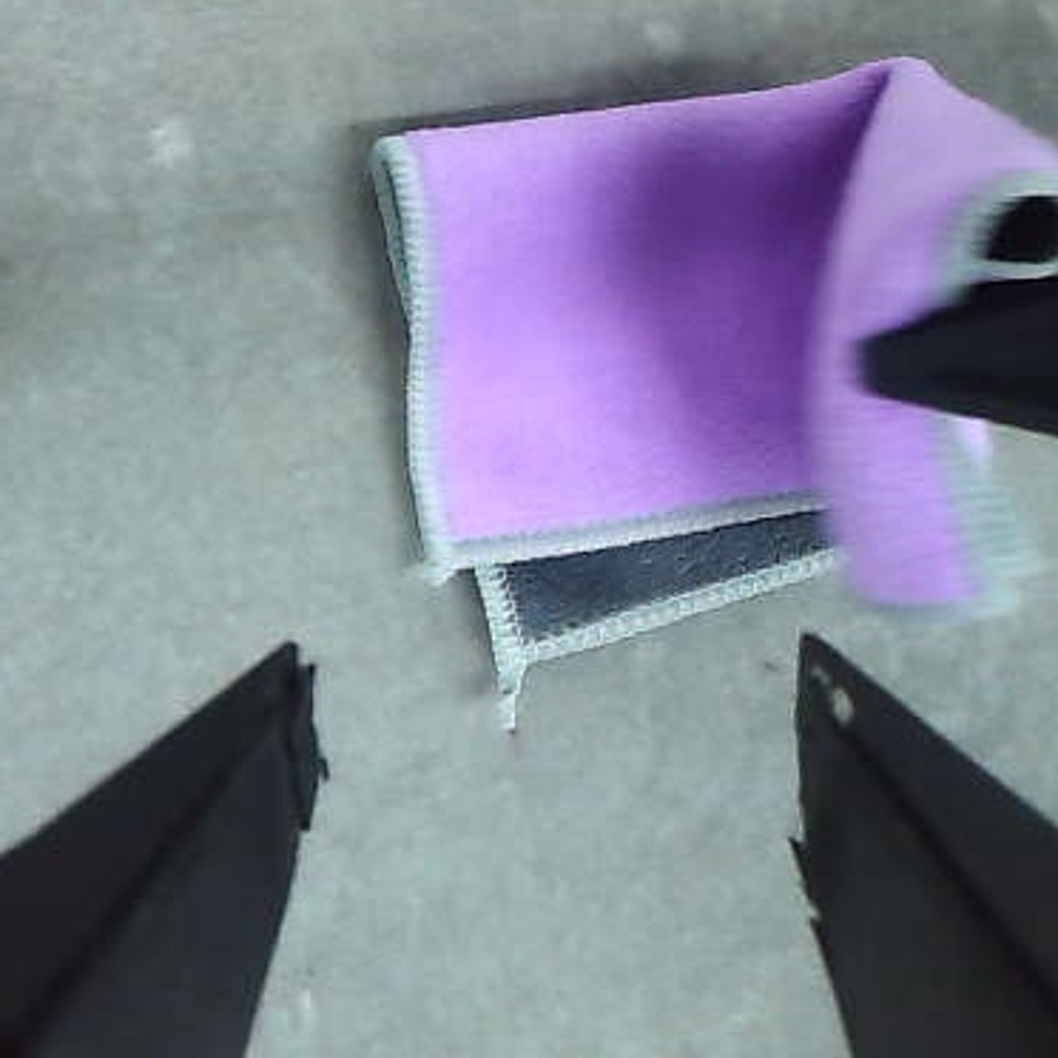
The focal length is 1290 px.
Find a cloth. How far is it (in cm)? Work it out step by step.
Location: (632, 337)
Edges: (718, 97), (788, 584)
Span in pixels = sqrt((788 - 718)**2 + (584 - 97)**2) = 492 px
Real span ~ 12.0 cm
Distance from the camera = focal length * real span / span in pixels = 1290 * 12.0 / 492 = 31.5 cm
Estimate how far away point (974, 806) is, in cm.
9.4
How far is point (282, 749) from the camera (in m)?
0.107
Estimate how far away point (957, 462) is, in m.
0.236
